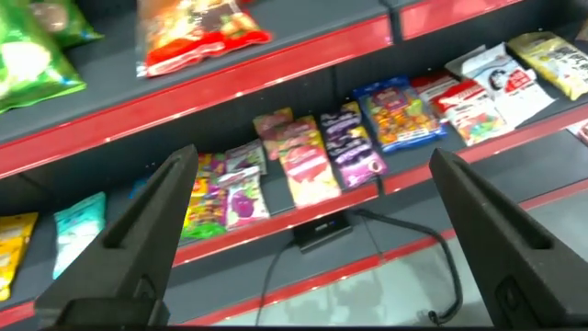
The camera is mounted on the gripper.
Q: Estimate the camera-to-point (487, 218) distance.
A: 9.1 cm.
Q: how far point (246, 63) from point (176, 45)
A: 9.9 cm.
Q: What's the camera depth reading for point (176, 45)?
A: 40.6 cm.
